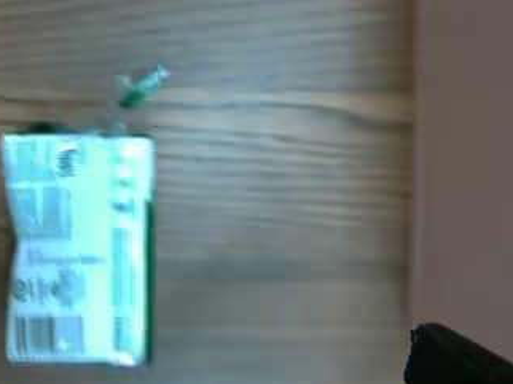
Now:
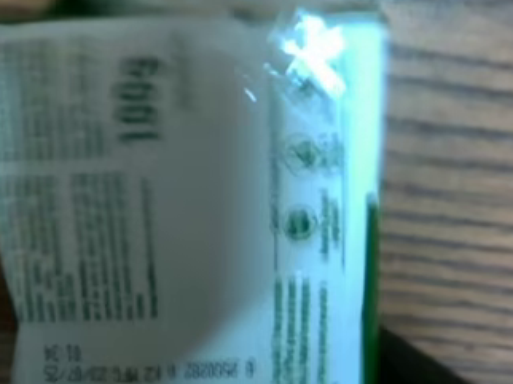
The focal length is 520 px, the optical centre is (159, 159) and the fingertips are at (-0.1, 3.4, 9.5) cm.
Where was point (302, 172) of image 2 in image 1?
[122, 189]
